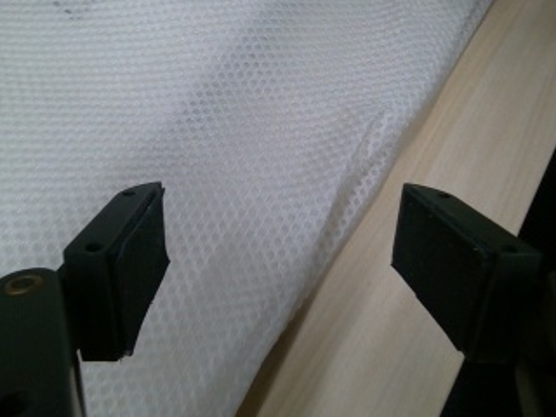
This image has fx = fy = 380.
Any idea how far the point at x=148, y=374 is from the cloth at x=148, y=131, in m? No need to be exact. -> around 0.10 meters
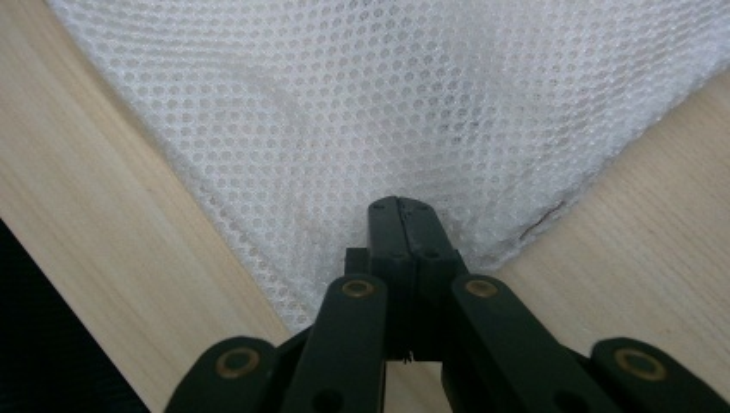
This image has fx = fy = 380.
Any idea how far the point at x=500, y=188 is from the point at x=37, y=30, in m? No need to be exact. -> around 0.16 meters
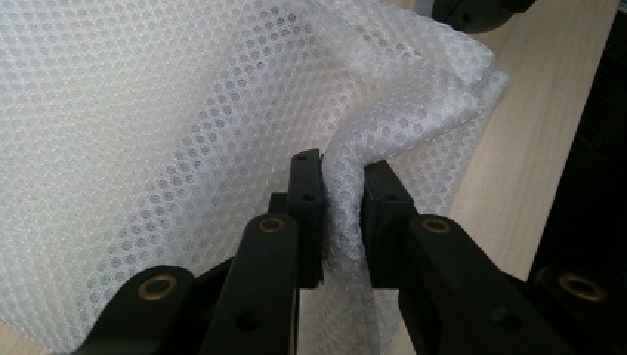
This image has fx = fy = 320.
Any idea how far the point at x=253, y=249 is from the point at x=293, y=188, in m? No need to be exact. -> around 0.02 meters
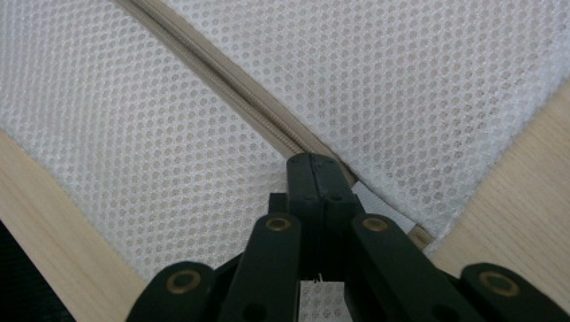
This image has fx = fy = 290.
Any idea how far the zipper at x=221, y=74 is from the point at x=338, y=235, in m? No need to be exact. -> around 0.08 meters
